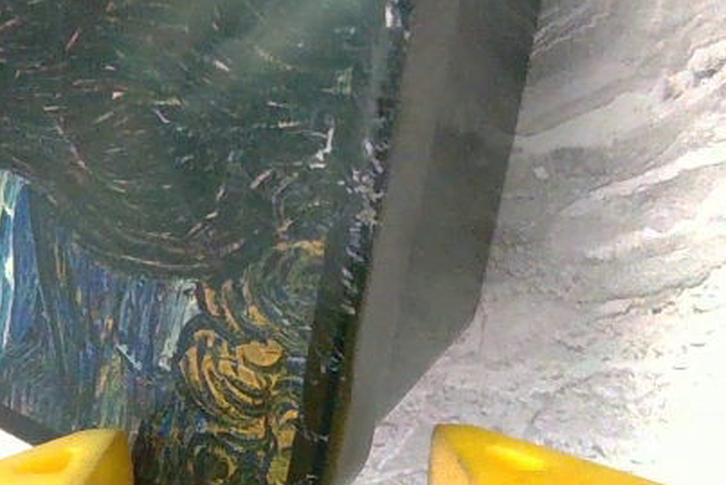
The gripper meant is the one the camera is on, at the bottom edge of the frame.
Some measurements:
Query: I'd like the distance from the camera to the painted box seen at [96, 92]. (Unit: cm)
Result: 8.9 centimetres
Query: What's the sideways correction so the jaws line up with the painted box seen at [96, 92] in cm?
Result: left by 2.3 centimetres
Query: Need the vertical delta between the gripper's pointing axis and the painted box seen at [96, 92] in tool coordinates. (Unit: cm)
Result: up by 4.5 centimetres
